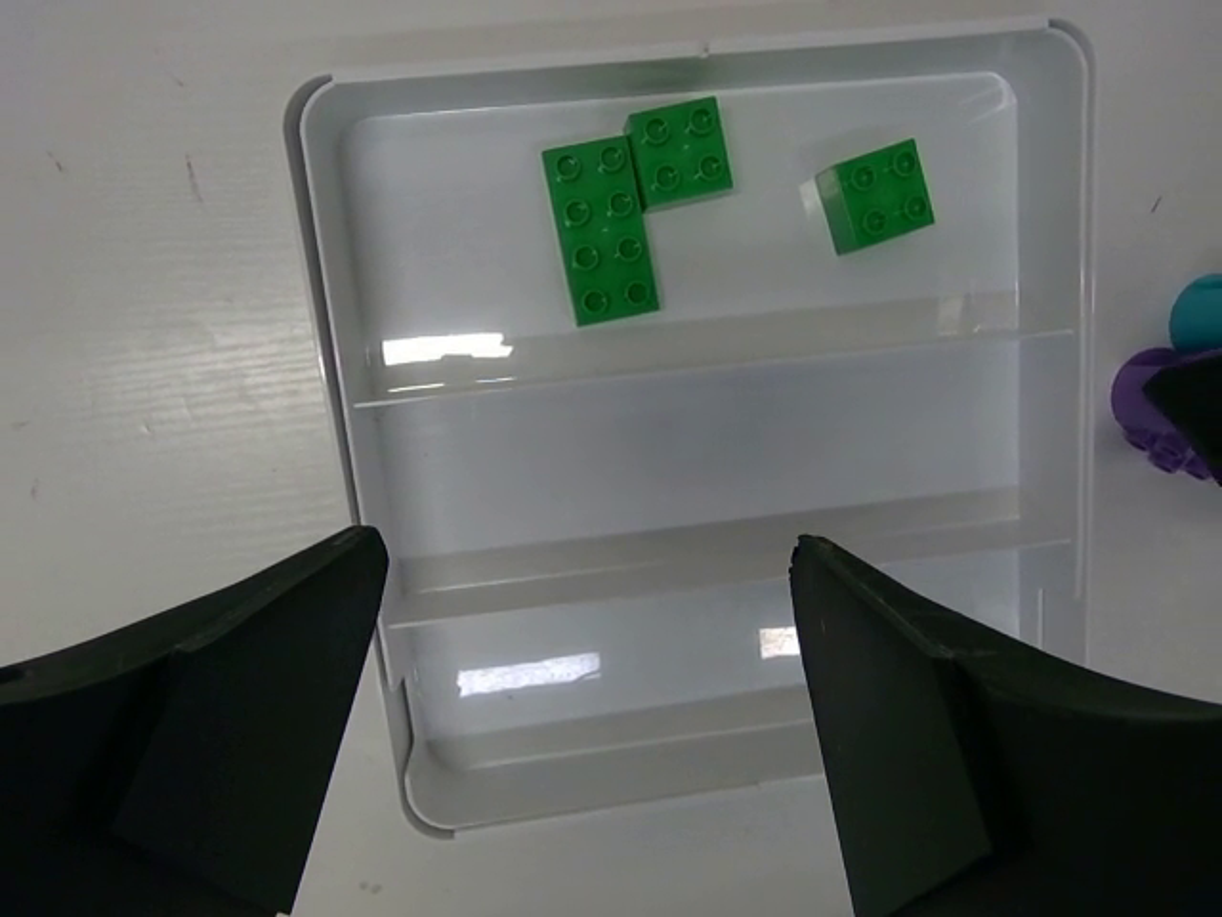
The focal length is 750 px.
Input: Hauling the small green four-stud lego at (680, 157) over to the green brick at (875, 195), which side of the small green four-stud lego at (680, 157) is the leading side, right or left?
A) left
B) right
Output: B
Input: Which side of the green brick at (875, 195), right or left from the camera's view, can a gripper come in from sideways with no risk of bumping the small green four-stud lego at (680, 157)?
A) left
B) right
Output: B
